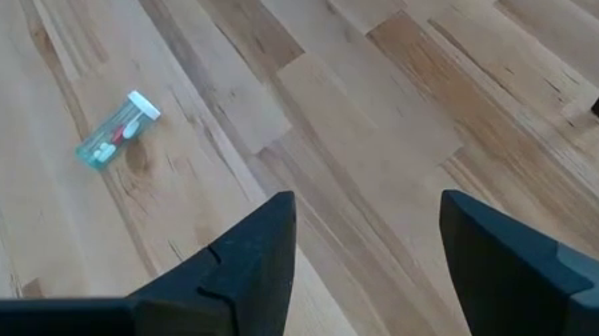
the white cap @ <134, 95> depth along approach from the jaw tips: 8.6 inches
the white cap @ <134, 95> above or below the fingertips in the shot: Above
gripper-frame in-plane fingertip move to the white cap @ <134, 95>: Left 6.4 inches, then down 1.2 inches
